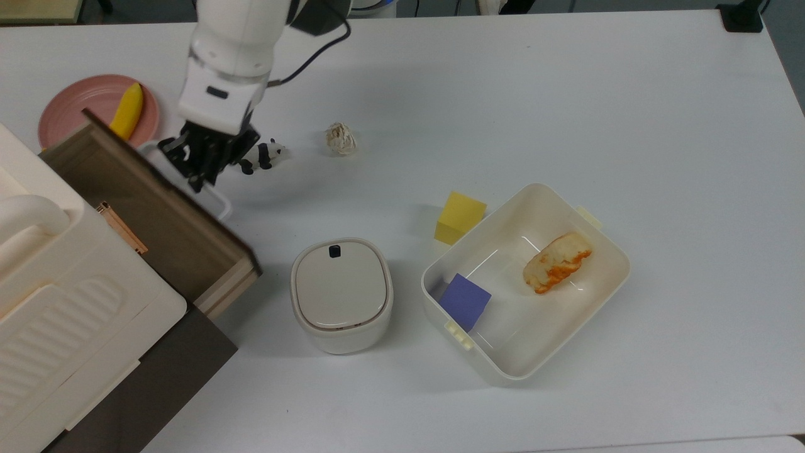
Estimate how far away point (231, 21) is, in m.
0.533
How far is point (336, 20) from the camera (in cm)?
64.6
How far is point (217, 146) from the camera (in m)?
0.708
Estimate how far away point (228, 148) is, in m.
0.716
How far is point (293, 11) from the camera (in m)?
0.625
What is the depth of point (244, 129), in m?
0.677
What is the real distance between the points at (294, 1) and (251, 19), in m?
0.099
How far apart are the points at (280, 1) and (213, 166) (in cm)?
28.7
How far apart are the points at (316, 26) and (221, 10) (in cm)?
14.2
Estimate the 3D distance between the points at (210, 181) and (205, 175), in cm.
1.2
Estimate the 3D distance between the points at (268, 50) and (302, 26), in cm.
9.1
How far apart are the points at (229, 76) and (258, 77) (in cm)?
3.2
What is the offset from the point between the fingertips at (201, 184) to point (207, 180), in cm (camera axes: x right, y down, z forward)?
0.9, -0.6, -0.2
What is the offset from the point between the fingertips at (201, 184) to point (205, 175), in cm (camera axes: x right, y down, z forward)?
0.7, -1.3, -0.3
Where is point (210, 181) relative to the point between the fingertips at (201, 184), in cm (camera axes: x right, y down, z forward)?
1.5, -0.4, -0.7
